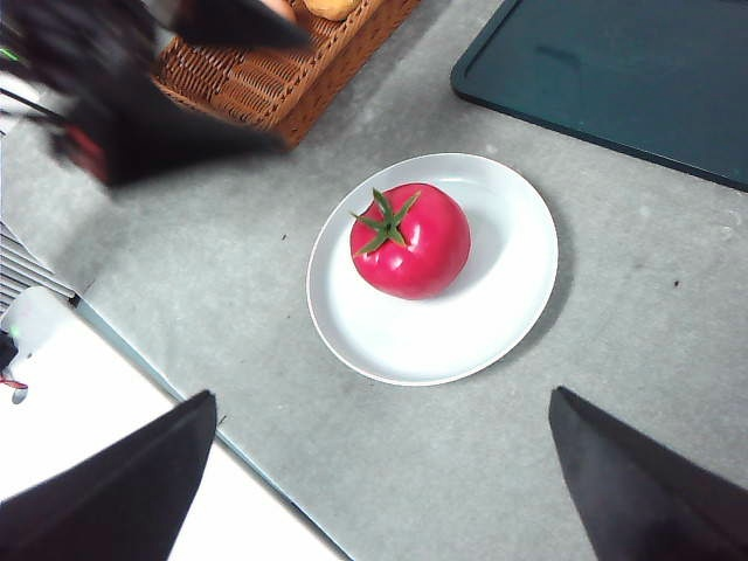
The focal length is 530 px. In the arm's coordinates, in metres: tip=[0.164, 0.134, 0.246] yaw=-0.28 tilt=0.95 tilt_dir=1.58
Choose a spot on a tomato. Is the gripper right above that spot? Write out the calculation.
Tomato: pixel (411, 239)
Spot straight below the gripper: (527, 514)
Offset right in the image ≈ -0.040 m
Offset up in the image ≈ 0.153 m
Image right, in the arm's axes = (cos(yaw), sin(yaw)) = (cos(-0.28), sin(-0.28)) = (0.961, -0.276)
Image up, in the arm's axes = (-sin(yaw), cos(yaw)) = (0.276, 0.961)
Move = offset right × image right + offset up × image up = -0.040 × (0.961, -0.276) + 0.153 × (0.276, 0.961) = (0.004, 0.158) m
New position = tip + move = (0.164, 0.134) + (0.004, 0.158) = (0.168, 0.292) m
Distance to move = √(0.004² + 0.158²) = 0.158 m
Lined up (within 0.02 m)? 0.158 ≥ 0.02, so no
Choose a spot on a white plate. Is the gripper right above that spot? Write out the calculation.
White plate: pixel (445, 338)
Spot straight below the gripper: (527, 514)
Offset right in the image ≈ -0.038 m
Offset up in the image ≈ 0.112 m
Image right, in the arm's axes = (cos(yaw), sin(yaw)) = (cos(-0.28), sin(-0.28)) = (0.961, -0.276)
Image up, in the arm's axes = (-sin(yaw), cos(yaw)) = (0.276, 0.961)
Move = offset right × image right + offset up × image up = -0.038 × (0.961, -0.276) + 0.112 × (0.276, 0.961) = (-0.006, 0.118) m
New position = tip + move = (0.164, 0.134) + (-0.006, 0.118) = (0.158, 0.252) m
Distance to move = √((-0.006)² + 0.118²) = 0.118 m
Lined up (within 0.02 m)? 0.118 ≥ 0.02, so no
